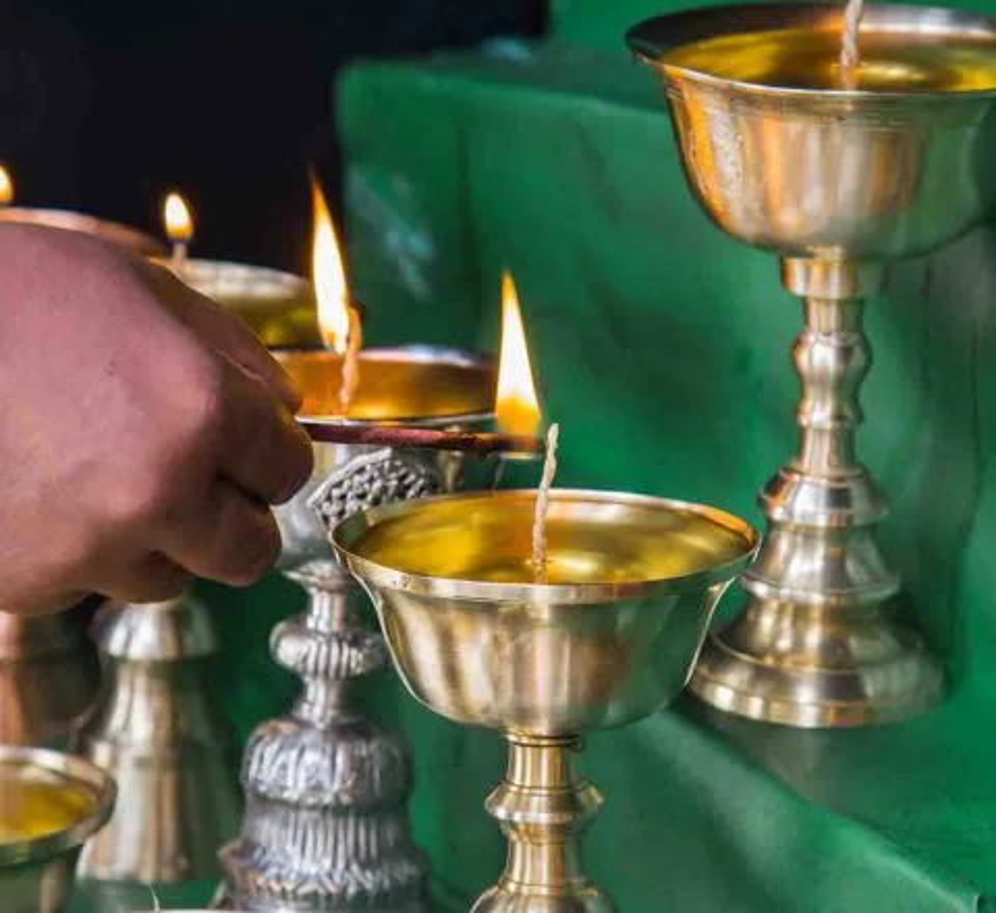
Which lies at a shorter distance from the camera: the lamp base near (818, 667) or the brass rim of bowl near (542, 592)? brass rim of bowl
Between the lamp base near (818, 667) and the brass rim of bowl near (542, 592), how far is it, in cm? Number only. 15.5
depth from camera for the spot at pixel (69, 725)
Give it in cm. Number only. 99.0
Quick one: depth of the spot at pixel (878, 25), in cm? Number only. 85.7
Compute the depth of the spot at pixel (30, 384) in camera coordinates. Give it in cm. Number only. 74.4
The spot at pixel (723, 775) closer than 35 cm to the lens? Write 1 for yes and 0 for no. 0
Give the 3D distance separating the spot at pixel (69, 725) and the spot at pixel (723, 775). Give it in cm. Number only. 22.1
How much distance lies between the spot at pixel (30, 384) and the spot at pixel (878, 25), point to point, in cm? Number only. 22.6
